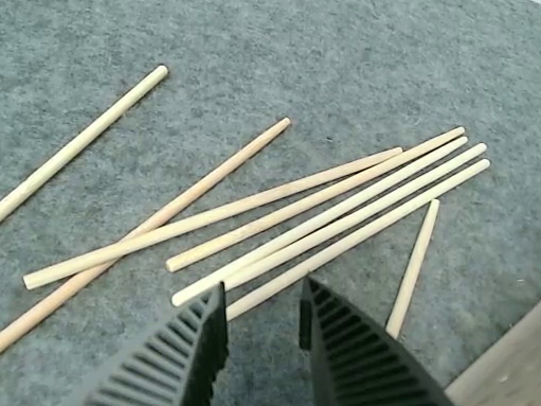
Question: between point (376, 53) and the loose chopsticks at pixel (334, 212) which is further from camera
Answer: point (376, 53)

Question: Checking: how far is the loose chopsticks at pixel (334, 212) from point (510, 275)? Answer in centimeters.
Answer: 7.2 cm

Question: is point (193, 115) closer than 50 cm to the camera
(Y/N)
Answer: Y

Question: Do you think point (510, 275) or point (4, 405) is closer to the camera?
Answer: point (4, 405)

